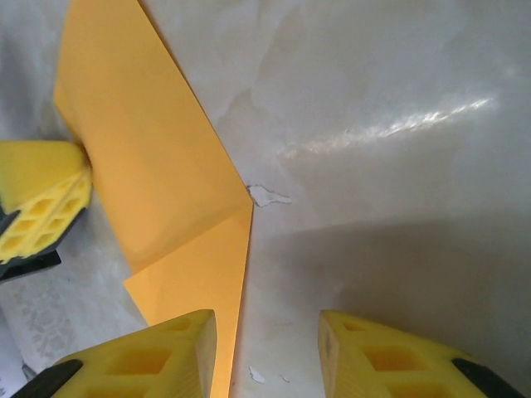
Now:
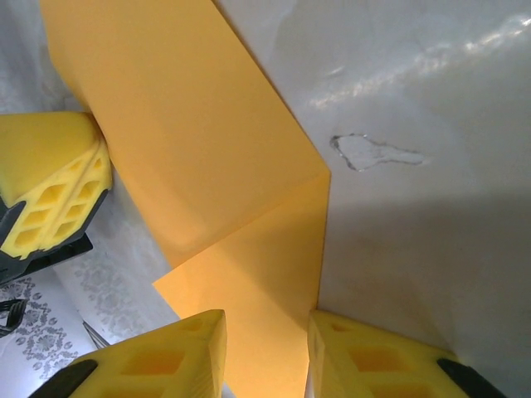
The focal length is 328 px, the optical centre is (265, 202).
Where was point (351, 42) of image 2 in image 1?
[254, 135]
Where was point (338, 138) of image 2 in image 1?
[249, 186]
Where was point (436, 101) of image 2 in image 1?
[294, 170]
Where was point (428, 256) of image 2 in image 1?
[299, 261]
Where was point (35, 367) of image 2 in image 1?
out of view
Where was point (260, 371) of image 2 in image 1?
hidden
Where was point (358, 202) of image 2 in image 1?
[261, 227]
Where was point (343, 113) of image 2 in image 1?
[251, 172]
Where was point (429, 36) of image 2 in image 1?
[288, 138]
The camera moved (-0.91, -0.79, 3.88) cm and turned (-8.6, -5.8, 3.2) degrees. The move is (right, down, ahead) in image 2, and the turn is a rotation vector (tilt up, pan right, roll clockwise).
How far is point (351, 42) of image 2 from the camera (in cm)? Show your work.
In image 1: (254, 135)
Lens distortion: small
With the camera's turn undone = (254, 135) rotated by (8.6, 5.8, -3.2) degrees = (282, 81)
Shift in x = 282 - 351 = -69 px
Pixels from centre = 282 - 265 = 17 px
Depth = (focal length * move right - pixels from centre * move ahead) / shift = (328 * (-0.91) - 17 * 3.88) / (-69) = (-298.48 - 65.96) / (-69) = -364.44 / (-69) = 5.3 cm
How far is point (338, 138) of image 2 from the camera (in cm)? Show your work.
In image 1: (249, 186)
Lens distortion: small
With the camera's turn undone = (249, 186) rotated by (8.6, 5.8, -3.2) degrees = (280, 136)
Shift in x = 280 - 338 = -58 px
Pixels from centre = 280 - 265 = 15 px
Depth = (focal length * move right - pixels from centre * move ahead) / shift = (328 * (-0.91) - 15 * 3.88) / (-58) = (-298.48 - 58.2) / (-58) = -356.68 / (-58) = 6.1 cm
